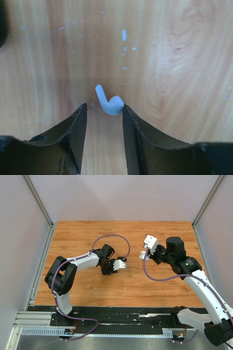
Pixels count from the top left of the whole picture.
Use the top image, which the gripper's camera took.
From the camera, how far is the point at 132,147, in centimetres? Approximately 9.2 cm
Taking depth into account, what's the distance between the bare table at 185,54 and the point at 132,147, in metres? Approximately 0.084 m
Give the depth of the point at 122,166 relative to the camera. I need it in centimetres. Approximately 18.6 cm
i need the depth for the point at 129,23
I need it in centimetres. Approximately 12.0 cm
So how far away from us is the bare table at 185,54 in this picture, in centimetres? Approximately 12.9 cm
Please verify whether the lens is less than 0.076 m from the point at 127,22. No
